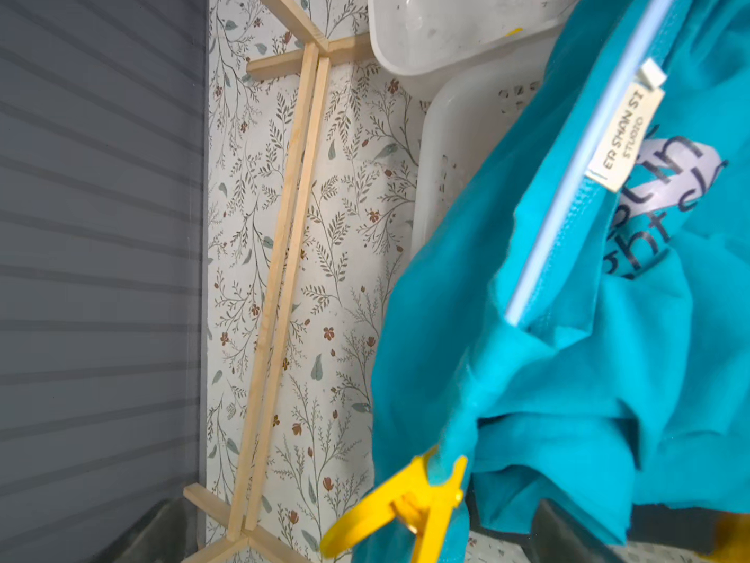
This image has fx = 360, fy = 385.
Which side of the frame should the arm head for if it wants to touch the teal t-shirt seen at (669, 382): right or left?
right
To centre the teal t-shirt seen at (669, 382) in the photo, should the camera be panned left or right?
right
